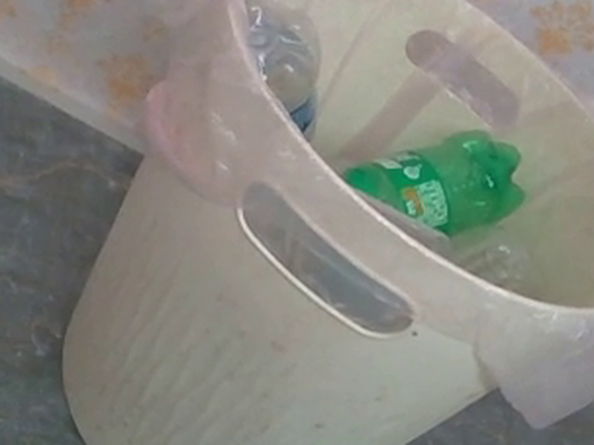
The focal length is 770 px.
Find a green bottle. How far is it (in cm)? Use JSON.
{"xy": [455, 185], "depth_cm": 45.3}
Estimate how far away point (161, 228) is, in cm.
38.6
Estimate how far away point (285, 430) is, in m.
0.393
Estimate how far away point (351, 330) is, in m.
0.330
